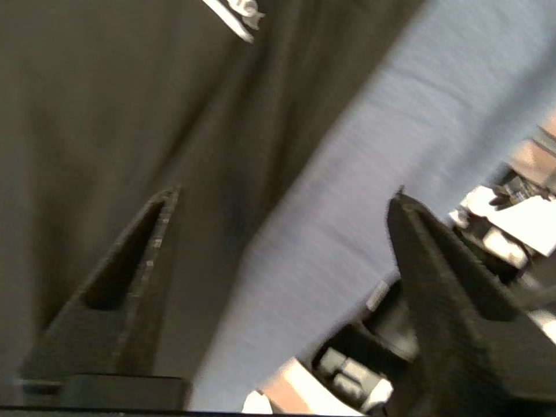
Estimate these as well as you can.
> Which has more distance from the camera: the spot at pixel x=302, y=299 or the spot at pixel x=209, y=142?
I'd go with the spot at pixel x=302, y=299.
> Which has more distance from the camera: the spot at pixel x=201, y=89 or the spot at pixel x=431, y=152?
I'd go with the spot at pixel x=431, y=152.
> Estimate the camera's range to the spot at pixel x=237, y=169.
About 6.2 in from the camera.
